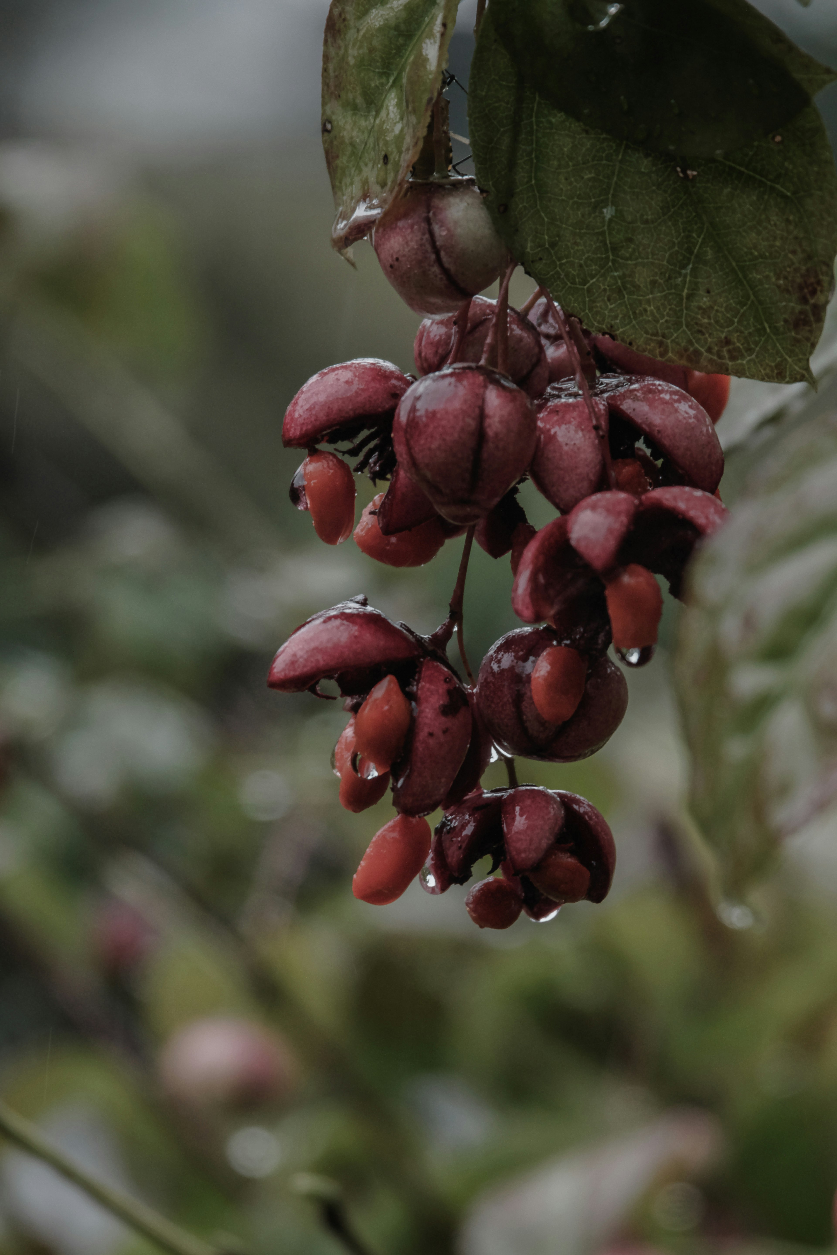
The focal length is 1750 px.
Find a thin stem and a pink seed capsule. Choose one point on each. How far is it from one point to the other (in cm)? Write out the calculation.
Thin stem: at (585, 390), depth ≈ 12.4 cm
Pink seed capsule: at (465, 439), depth ≈ 11.9 cm
Gap in the image plane ≈ 1.0 cm
Depth gap = 12.4 − 11.9 = 0.5 cm
Distance = √(gap in the image plane² + depth gap²) = √(1.0² + 0.5²) = 1.1 cm
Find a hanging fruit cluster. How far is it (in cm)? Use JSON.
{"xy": [560, 569], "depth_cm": 12.0}
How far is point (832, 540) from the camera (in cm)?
10.0
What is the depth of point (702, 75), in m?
0.124
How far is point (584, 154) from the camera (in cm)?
12.8
